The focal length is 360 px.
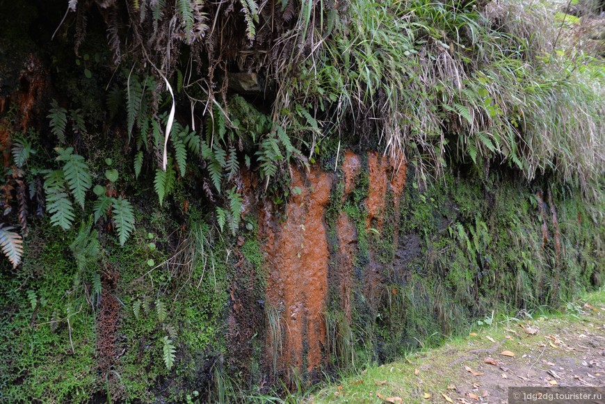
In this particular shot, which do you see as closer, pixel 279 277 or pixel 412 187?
pixel 279 277

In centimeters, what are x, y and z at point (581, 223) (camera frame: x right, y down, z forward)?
(474, 37, 620)

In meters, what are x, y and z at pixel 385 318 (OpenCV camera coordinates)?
(0.77, 1.09, 3.38)

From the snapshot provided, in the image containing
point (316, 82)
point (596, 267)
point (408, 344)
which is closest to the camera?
point (316, 82)

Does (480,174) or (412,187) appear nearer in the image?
(412,187)

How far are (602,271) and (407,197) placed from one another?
5.31 m

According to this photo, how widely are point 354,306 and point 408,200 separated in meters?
1.23

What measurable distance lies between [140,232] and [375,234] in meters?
2.05

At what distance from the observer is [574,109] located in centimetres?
504

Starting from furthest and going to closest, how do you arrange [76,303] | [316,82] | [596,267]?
[596,267] → [316,82] → [76,303]

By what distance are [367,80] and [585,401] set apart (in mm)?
3166

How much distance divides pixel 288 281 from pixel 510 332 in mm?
2958

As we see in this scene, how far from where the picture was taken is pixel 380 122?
3.41 meters

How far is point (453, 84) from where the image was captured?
12.9ft

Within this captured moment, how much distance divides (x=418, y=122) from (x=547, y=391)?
2.59 meters

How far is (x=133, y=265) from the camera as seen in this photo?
2215 mm

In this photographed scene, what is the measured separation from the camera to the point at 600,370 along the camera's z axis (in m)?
3.51

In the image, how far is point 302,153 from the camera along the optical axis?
2920 millimetres

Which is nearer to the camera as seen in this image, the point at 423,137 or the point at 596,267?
the point at 423,137

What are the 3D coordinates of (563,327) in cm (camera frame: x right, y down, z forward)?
(325, 156, 453)

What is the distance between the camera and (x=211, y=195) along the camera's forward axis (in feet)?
7.95

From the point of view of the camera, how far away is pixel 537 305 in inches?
195

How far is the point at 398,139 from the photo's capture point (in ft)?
11.2
